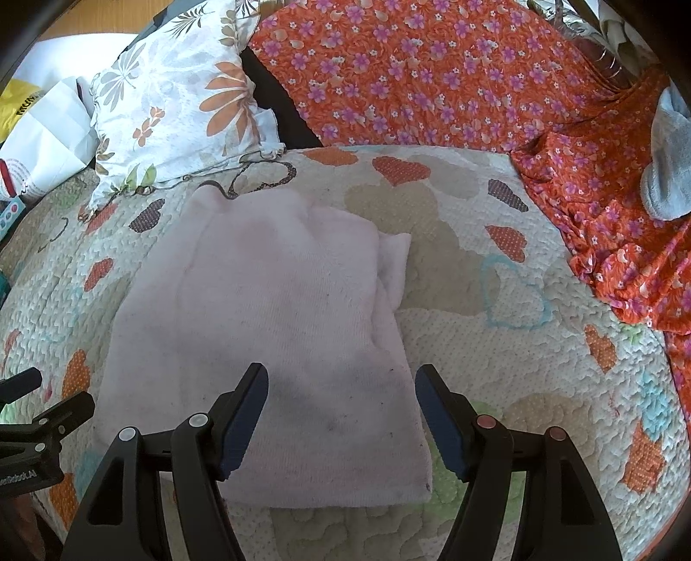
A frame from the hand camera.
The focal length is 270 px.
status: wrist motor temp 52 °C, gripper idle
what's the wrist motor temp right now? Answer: 52 °C
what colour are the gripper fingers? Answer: The gripper fingers are black.
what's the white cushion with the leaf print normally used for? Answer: resting your head or back on
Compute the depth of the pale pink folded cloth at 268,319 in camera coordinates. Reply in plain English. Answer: Roughly 5.9in from the viewpoint.
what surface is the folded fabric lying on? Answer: a quilt with a heart pattern
